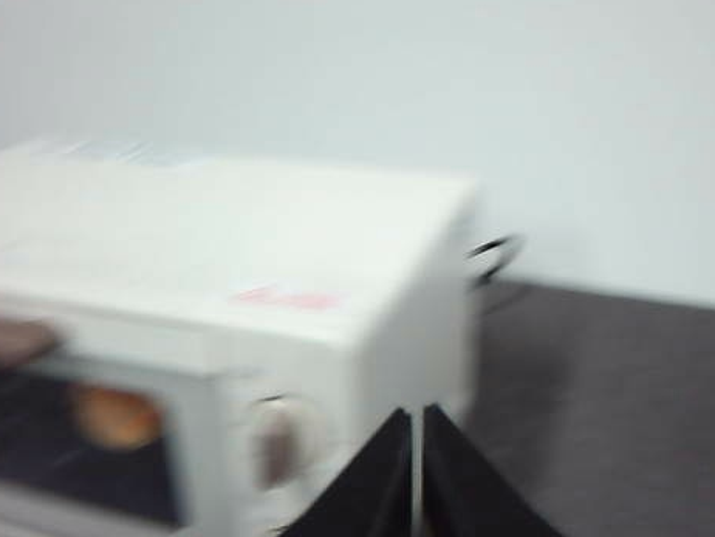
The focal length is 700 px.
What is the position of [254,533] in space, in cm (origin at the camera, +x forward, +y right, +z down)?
(36.7, -5.2, 13.6)

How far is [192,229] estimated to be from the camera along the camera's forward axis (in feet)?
1.28

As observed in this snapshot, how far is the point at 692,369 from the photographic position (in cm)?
58.5

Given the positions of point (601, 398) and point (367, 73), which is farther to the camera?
point (367, 73)

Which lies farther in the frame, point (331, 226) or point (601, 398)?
point (601, 398)

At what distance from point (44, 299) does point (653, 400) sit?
44.8 cm

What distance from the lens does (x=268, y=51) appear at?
73.9cm

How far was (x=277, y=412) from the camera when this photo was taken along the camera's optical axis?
313mm

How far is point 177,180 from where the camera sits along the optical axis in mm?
463

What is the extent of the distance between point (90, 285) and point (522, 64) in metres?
0.46

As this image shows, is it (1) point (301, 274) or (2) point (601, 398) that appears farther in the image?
(2) point (601, 398)

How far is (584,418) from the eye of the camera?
21.13 inches

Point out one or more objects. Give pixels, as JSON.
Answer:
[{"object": "black cable", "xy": [492, 257]}]

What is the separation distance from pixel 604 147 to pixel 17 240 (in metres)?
0.50

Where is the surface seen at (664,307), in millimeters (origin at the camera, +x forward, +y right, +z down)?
(678, 307, 39)

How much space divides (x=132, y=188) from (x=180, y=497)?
193 millimetres

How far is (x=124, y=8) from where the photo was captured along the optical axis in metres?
0.78

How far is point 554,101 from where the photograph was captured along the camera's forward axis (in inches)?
25.46
